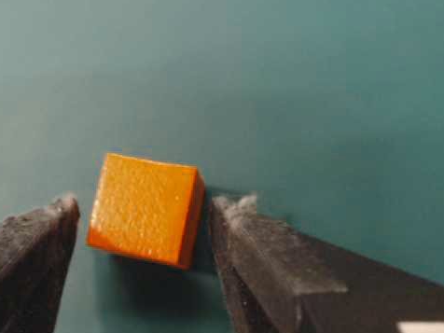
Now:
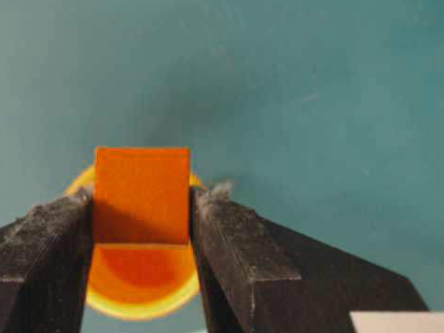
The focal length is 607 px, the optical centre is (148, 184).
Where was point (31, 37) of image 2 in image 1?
out of view
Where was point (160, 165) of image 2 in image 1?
moved
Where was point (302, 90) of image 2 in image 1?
out of view
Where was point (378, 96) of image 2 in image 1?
out of view
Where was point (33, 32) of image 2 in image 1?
out of view
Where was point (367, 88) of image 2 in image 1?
out of view
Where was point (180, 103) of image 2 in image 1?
out of view
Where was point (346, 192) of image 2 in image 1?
out of view
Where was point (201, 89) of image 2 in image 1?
out of view
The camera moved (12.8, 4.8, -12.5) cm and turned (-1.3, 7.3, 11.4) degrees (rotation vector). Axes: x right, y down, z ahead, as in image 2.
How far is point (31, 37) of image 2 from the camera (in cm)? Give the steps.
In image 1: out of view, so can't triangulate
Depth by eye ≈ 28.7 cm
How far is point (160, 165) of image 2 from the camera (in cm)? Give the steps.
In image 1: it moved, so can't triangulate
Depth by eye ≈ 15.8 cm
